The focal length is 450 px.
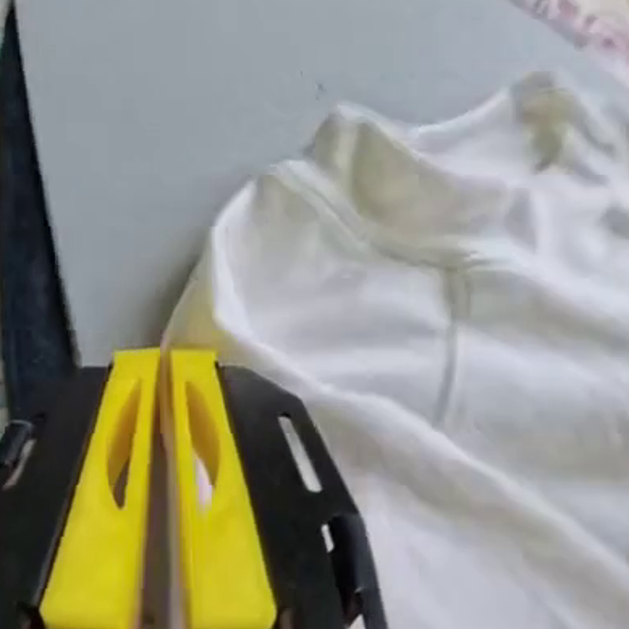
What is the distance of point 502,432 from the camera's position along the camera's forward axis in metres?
0.190

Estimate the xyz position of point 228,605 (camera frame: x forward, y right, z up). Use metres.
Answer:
(0.059, -0.010, -0.044)

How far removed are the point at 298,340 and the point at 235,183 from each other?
102mm

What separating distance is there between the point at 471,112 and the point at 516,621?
0.893 feet

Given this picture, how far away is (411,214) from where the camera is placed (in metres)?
0.227

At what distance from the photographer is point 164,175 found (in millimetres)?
249

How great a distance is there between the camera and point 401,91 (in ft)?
0.966

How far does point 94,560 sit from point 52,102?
351 millimetres

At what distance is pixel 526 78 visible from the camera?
11.81 inches

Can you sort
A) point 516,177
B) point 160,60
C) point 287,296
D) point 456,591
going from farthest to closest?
point 160,60 → point 516,177 → point 287,296 → point 456,591

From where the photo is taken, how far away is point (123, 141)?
266 millimetres

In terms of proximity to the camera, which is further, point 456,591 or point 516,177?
point 516,177

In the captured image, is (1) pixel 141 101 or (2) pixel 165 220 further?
(1) pixel 141 101

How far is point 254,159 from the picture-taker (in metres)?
0.256

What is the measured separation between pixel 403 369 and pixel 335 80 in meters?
0.213

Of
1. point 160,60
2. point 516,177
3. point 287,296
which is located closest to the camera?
point 287,296

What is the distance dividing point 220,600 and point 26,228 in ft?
0.839

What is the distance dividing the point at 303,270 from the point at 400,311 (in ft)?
0.156

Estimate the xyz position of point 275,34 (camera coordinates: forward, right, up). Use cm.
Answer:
(33.6, -1.8, 22.7)

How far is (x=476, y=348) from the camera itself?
203 mm

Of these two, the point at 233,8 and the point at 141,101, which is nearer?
the point at 141,101

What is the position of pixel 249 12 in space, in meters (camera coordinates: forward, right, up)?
(0.358, -0.040, 0.270)

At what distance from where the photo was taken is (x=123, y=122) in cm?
27.6
